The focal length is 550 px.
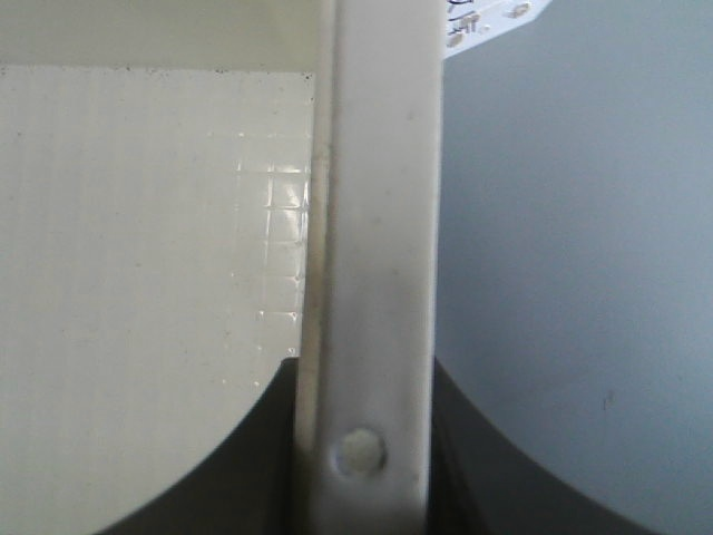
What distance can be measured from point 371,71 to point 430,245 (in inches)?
1.02

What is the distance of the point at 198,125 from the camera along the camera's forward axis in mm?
461

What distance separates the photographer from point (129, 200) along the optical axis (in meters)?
0.47

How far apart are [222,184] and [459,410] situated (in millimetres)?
390

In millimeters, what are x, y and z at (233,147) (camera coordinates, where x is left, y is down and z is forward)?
(101, -84, 457)

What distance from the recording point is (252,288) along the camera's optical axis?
1.425ft

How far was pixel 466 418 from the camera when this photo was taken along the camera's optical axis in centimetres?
8.8

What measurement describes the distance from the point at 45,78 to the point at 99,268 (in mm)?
186

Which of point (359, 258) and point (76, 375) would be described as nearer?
point (359, 258)

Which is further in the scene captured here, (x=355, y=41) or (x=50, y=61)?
(x=50, y=61)

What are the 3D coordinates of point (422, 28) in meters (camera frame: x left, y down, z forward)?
(-0.010, -0.031, 0.079)

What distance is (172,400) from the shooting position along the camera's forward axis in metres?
0.41

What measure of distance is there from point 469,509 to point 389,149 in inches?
1.86

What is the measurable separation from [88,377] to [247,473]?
0.42m

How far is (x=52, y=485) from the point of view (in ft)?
1.35

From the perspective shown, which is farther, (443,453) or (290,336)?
(290,336)

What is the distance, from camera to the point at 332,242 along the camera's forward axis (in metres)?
0.08

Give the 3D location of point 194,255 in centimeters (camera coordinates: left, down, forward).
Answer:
(12.7, 0.5, 43.3)

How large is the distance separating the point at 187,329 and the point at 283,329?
7.2cm

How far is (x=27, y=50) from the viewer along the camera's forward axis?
415mm

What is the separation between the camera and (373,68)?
7.8 centimetres
